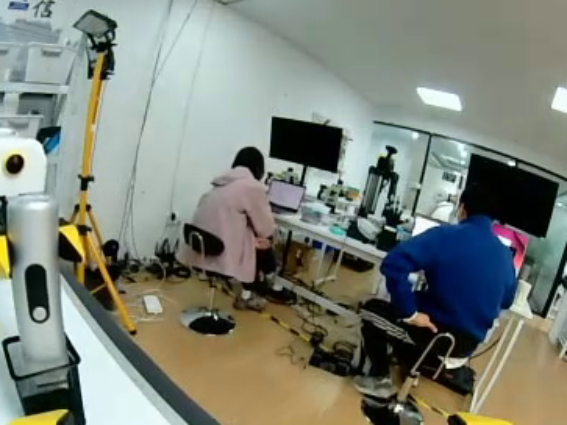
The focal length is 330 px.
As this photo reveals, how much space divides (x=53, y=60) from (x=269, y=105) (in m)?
2.549

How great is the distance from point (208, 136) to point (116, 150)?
98.4 centimetres

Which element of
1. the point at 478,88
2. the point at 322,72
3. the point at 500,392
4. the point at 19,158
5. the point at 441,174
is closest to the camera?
the point at 19,158

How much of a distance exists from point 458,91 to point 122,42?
3860 mm

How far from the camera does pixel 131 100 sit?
8.126 feet

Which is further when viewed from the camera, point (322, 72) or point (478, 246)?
point (322, 72)

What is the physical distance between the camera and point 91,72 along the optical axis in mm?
1722

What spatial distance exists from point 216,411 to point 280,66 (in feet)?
11.979

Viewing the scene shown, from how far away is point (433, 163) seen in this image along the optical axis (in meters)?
5.316

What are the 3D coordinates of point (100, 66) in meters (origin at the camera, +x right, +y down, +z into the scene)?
(-1.004, -0.894, 1.555)

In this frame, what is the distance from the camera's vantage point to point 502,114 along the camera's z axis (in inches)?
149.25

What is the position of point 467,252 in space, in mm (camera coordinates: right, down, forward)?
(734, 126, 1159)

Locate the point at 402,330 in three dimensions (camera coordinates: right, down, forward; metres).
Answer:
(0.544, 0.509, 1.347)

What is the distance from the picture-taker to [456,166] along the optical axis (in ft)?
16.817

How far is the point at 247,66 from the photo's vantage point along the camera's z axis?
3360 millimetres

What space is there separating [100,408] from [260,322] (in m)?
1.980

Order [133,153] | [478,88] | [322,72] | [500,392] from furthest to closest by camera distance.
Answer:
[322,72] → [478,88] → [133,153] → [500,392]

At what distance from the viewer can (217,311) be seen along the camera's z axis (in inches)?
87.17

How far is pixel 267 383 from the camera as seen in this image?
1.549 metres

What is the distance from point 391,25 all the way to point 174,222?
2.895m

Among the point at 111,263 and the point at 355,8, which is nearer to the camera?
the point at 111,263

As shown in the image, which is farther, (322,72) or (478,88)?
(322,72)

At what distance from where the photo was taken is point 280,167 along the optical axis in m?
4.017
